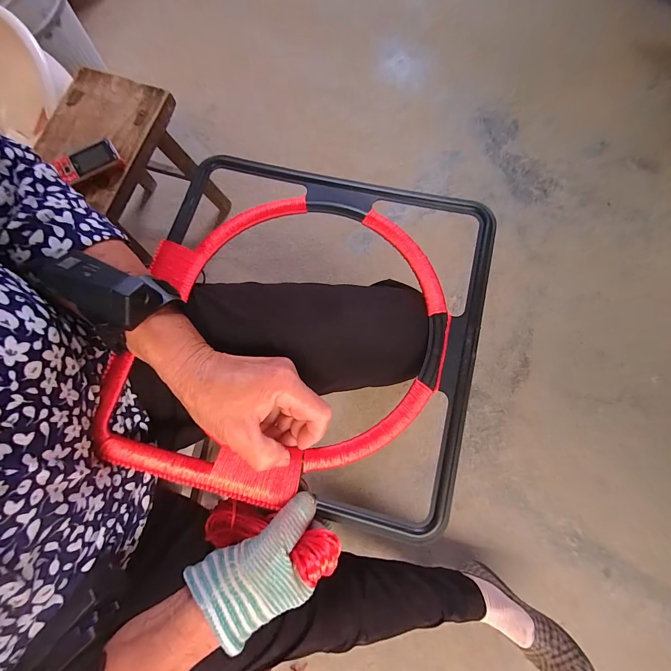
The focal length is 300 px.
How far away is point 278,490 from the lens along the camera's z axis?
26.5cm

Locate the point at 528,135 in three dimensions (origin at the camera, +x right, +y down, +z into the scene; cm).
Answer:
(59.1, -61.2, 93.3)

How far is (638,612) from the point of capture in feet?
2.299

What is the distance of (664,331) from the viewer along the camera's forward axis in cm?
88.0

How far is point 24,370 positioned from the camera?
185mm

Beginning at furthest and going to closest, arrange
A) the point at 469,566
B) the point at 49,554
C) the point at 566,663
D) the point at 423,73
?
the point at 423,73, the point at 469,566, the point at 566,663, the point at 49,554

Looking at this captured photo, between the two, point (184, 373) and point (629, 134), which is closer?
point (184, 373)

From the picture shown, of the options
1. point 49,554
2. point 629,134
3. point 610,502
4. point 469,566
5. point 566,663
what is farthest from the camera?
point 629,134

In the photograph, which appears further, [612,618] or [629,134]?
[629,134]

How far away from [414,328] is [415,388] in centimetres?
5.8

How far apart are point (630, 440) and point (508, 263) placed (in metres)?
0.552

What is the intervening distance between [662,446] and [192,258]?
117.3cm

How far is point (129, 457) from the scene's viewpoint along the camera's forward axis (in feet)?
0.907

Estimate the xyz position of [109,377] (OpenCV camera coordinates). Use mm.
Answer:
(-213, 40, 287)

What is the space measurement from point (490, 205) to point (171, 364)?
3.273 feet

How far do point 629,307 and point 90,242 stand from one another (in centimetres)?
122.1

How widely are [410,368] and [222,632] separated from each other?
0.821 feet

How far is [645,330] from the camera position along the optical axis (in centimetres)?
87.5

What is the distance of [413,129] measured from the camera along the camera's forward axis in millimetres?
1023

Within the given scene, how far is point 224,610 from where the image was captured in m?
0.217

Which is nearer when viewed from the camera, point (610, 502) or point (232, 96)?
point (610, 502)

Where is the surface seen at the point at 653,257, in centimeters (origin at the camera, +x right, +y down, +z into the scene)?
(92.4, -22.8, 88.6)

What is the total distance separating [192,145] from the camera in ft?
3.451
